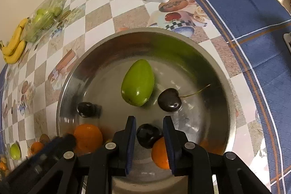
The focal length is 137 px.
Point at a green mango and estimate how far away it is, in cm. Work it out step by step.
Position in the image: (138, 86)
Opposite edges: (128, 103), (149, 63)
Span in pixels = √((149 − 128)² + (103 − 63)²) = 45 px
Actual span ≈ 5.2 cm
Depth = focal length × actual span ÷ span in pixels = 137 × 5.2 ÷ 45 = 15.8 cm
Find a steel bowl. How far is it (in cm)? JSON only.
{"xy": [220, 88], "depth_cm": 12.8}
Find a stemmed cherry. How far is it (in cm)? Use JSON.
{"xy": [169, 100], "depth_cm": 14.9}
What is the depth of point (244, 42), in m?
0.16
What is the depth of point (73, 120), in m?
0.19
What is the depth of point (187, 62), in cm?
16.2
